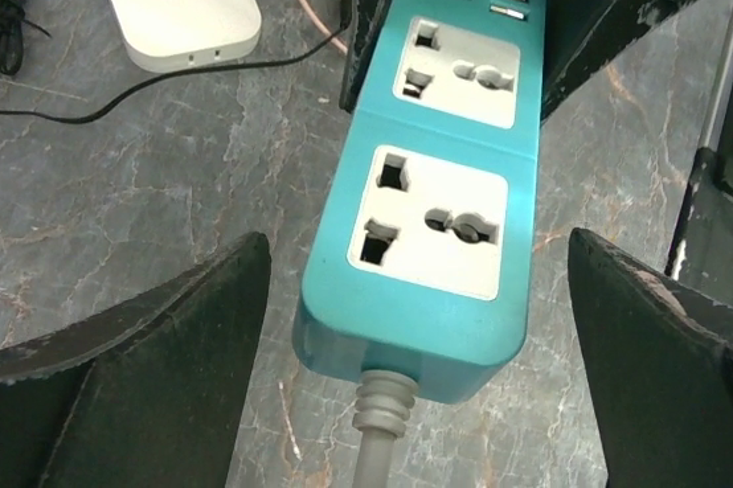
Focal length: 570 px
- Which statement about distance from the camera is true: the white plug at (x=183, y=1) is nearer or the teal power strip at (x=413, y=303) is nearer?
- The teal power strip is nearer.
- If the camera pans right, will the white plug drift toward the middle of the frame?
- No.
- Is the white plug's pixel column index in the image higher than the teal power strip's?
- No.
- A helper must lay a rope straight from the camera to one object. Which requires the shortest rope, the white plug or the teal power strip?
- The teal power strip.
